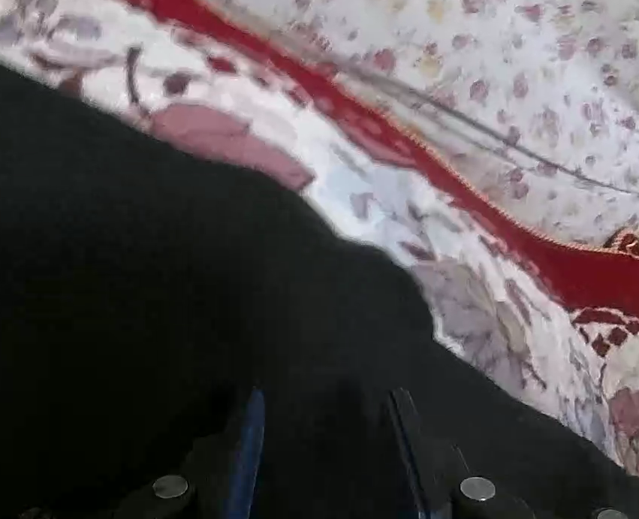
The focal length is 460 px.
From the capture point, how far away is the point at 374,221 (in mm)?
285

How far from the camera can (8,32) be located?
16.6 cm

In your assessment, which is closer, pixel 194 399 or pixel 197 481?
pixel 197 481

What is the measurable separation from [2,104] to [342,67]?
1.223ft

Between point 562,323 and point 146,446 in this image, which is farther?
point 562,323

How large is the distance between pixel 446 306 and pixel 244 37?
270 mm

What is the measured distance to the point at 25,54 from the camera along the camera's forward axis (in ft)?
0.553

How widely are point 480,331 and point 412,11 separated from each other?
1.082ft

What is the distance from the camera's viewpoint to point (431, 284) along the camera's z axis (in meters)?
0.278

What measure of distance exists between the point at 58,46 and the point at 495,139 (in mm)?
454

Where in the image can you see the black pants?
(10, 291)

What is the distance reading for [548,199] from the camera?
55.7 centimetres

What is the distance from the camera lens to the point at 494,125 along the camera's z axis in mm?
488

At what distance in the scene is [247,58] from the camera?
31.9cm

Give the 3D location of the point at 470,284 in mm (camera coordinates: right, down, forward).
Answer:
(103, 16, 304)

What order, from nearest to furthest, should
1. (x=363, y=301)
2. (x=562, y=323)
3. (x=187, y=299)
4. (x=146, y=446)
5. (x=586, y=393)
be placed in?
(x=146, y=446)
(x=187, y=299)
(x=363, y=301)
(x=586, y=393)
(x=562, y=323)

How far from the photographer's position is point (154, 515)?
6.6 centimetres

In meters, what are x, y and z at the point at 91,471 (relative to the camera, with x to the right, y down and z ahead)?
(-0.052, 0.047, 0.087)
